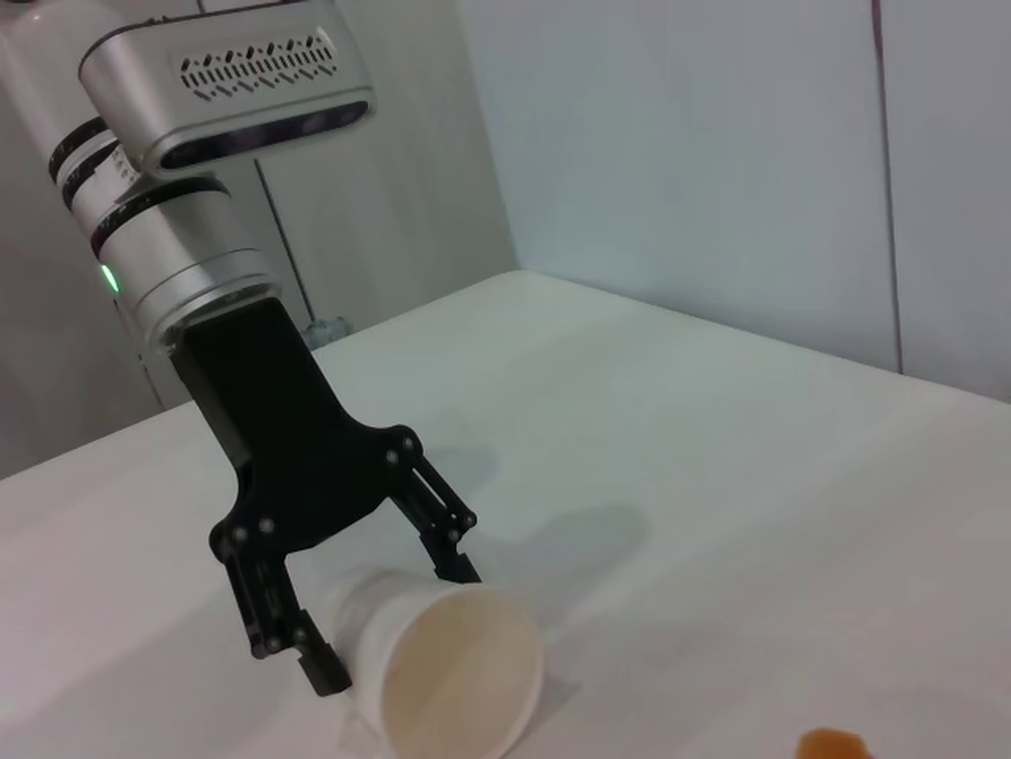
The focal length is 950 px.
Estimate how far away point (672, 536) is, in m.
0.482
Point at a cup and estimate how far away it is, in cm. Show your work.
Pixel: (444, 657)
Edge pixels: (346, 664), (544, 664)
Size in pixels = 544 − 346 = 198 px
Actual size ≈ 7.9 cm
Distance = focal length × actual size / size in pixels = 950 × 7.9 / 198 = 37.9 cm
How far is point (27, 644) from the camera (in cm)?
51.3
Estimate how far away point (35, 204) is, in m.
2.081
